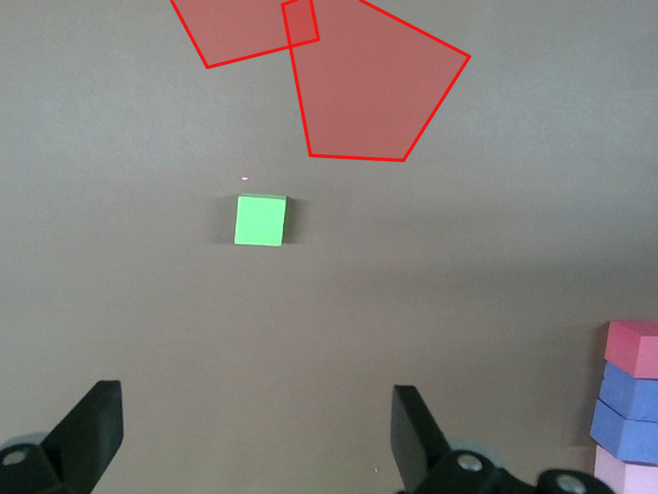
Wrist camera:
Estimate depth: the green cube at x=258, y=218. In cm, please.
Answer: 58 centimetres
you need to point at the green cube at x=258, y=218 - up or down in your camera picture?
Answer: up
